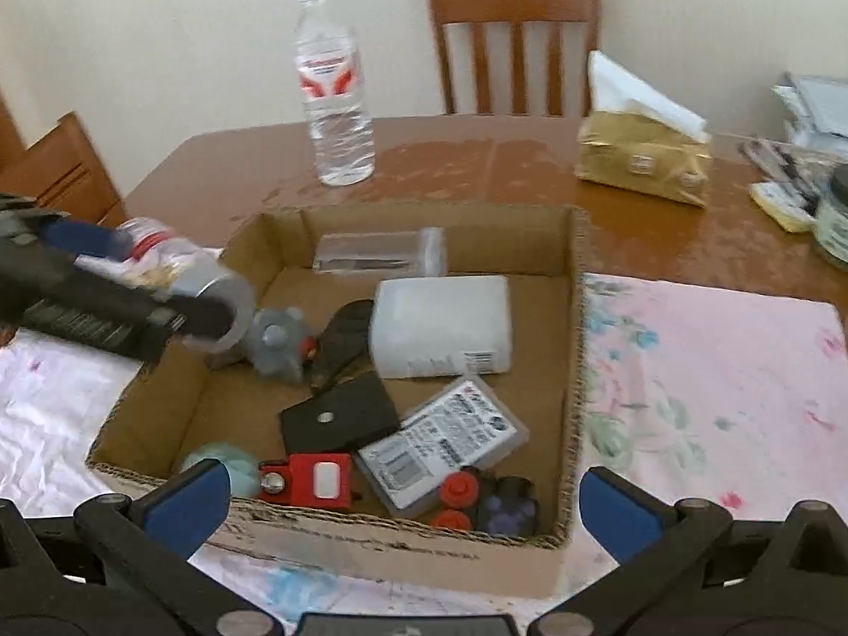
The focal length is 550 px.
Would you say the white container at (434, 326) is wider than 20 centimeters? no
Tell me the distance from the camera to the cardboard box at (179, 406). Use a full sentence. The estimated depth of the cardboard box at (179, 406) from the camera is 33.9 centimeters.
